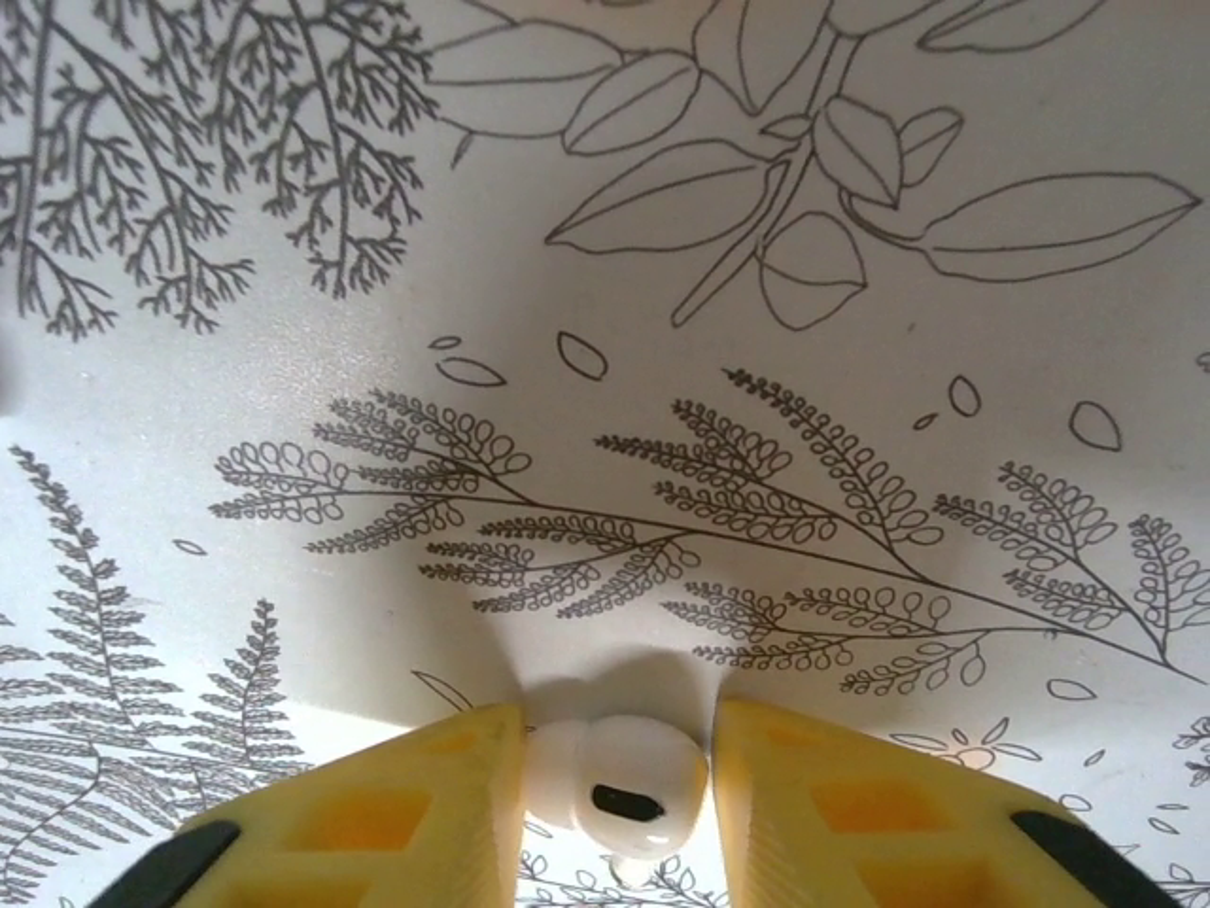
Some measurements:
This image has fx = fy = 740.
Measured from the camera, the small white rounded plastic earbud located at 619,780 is 86 mm away.
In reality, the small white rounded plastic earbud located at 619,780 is 21 mm wide.
